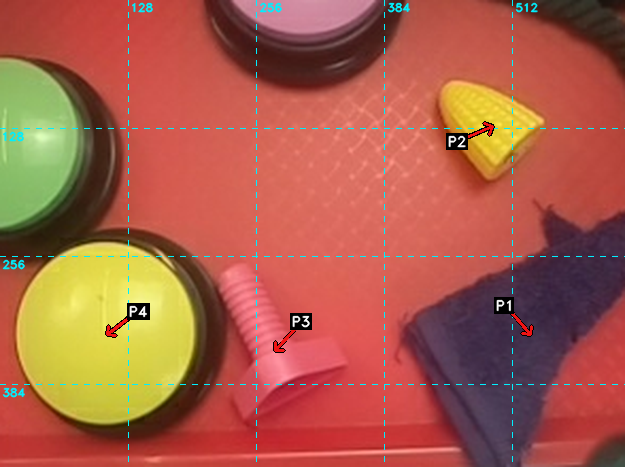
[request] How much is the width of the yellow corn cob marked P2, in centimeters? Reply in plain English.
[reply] 2.7 centimeters
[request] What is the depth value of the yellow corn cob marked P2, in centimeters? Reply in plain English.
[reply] Looks like 27.2 centimeters.
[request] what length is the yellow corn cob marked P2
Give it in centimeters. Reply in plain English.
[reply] Somewhere around 4.2 centimeters.
